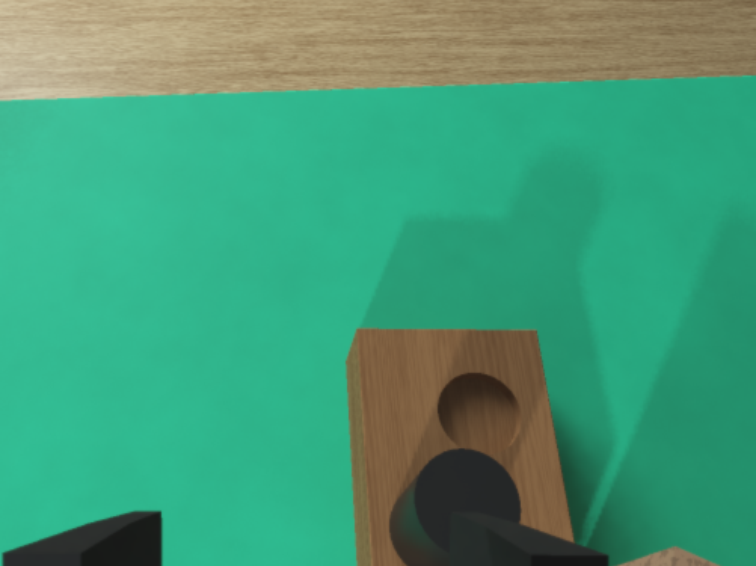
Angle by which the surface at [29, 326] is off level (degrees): 0
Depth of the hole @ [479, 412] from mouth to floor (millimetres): 9
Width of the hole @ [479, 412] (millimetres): 42
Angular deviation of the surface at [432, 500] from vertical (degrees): 90
